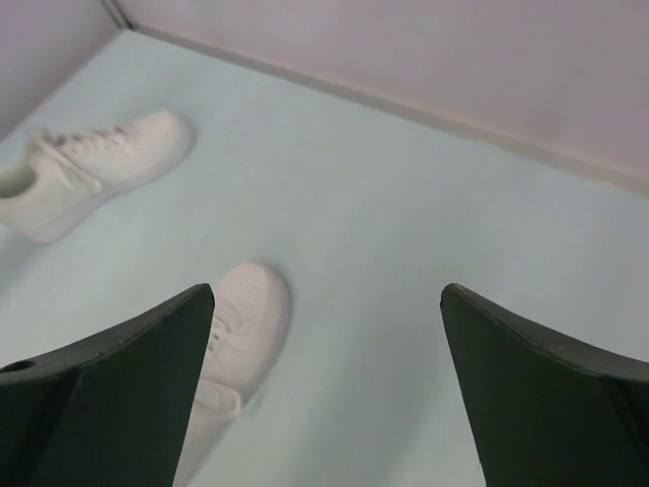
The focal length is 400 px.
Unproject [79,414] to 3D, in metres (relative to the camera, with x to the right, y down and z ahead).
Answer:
(-0.045, 0.031, 0.071)

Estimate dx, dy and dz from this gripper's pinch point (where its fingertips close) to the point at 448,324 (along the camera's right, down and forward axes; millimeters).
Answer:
(45, 12, -4)

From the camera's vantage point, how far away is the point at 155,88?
68.7cm

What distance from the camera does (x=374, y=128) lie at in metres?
0.565

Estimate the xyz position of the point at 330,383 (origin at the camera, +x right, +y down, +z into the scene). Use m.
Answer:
(0.001, 0.146, 0.422)

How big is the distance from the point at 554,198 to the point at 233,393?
0.427 m

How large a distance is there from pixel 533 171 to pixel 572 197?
0.054m

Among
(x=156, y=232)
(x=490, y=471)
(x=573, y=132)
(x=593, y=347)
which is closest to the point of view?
(x=593, y=347)

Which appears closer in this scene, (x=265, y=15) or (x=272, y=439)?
(x=272, y=439)

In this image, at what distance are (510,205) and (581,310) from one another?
0.142 meters

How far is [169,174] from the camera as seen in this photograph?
59.3 centimetres

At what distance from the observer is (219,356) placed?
387mm

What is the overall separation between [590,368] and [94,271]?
59.4 centimetres

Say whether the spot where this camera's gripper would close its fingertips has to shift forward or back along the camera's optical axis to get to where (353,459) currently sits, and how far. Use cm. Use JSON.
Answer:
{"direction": "forward", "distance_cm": 23.8}

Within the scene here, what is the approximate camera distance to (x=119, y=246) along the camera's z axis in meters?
0.550

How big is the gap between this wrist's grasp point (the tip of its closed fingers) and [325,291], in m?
0.322

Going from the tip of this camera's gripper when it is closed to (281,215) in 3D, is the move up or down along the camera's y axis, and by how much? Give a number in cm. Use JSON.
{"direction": "up", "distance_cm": 5.7}

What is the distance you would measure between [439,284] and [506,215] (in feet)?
0.397

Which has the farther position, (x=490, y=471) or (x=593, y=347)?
(x=490, y=471)

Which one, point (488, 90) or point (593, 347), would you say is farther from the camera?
point (488, 90)

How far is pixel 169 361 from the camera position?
11.0cm

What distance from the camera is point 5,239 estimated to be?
589mm

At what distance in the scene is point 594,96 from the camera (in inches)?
15.88

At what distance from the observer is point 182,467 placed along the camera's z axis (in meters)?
0.370

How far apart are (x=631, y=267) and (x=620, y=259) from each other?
1.3 centimetres

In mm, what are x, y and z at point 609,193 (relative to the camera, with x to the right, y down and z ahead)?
(335, -63, 467)

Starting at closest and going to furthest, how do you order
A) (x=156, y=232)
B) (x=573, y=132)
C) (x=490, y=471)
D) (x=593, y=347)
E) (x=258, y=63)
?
(x=593, y=347) < (x=490, y=471) < (x=573, y=132) < (x=156, y=232) < (x=258, y=63)
